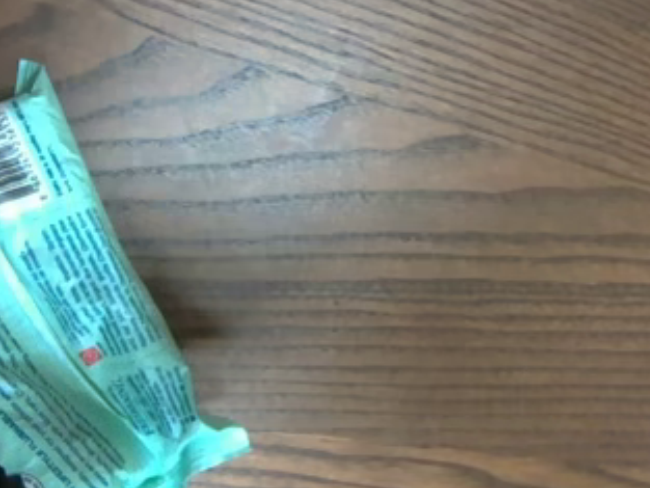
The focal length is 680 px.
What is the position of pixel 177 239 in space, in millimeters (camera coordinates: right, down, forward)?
(-47, -1, 215)

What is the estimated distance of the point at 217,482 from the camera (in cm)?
23.3

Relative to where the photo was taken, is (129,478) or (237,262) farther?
(237,262)

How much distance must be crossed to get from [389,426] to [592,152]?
0.133m

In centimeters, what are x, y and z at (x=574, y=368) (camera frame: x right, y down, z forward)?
(10.4, 5.2, 27.9)

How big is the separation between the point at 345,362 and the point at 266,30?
0.382ft

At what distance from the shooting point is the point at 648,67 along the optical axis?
0.876 ft

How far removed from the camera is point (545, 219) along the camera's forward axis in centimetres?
26.2

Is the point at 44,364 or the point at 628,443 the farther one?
the point at 628,443

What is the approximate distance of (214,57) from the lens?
0.691ft

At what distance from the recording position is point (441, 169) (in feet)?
0.798

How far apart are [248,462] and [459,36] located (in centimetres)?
16.7

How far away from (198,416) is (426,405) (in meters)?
0.101

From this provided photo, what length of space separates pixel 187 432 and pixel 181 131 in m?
0.091

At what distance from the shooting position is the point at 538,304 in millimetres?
267

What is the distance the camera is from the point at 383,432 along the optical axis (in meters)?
0.253

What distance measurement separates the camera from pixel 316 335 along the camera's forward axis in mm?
237

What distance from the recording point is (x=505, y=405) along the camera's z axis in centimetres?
27.0

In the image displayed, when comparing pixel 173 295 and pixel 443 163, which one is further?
pixel 443 163

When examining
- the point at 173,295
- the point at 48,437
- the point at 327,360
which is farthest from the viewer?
the point at 327,360

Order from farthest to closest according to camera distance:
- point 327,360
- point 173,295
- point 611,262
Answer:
point 611,262 > point 327,360 > point 173,295

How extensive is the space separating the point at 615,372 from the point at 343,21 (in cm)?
18.7

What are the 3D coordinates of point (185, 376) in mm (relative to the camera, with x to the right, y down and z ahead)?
(-39, 37, 188)
